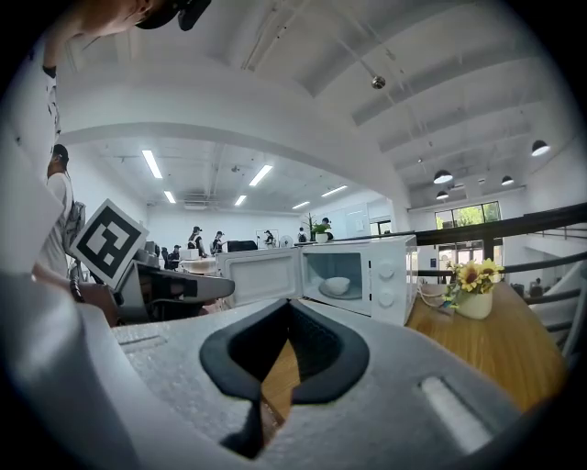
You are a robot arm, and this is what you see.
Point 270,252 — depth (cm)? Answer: Somewhere near 56.3 cm.
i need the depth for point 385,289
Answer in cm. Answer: Close to 31.1 cm.
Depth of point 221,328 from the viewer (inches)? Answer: 2.4 in or so.
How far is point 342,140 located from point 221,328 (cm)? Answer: My estimate is 302.2 cm.
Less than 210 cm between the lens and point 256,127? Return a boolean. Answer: True
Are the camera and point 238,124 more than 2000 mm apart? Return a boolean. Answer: False
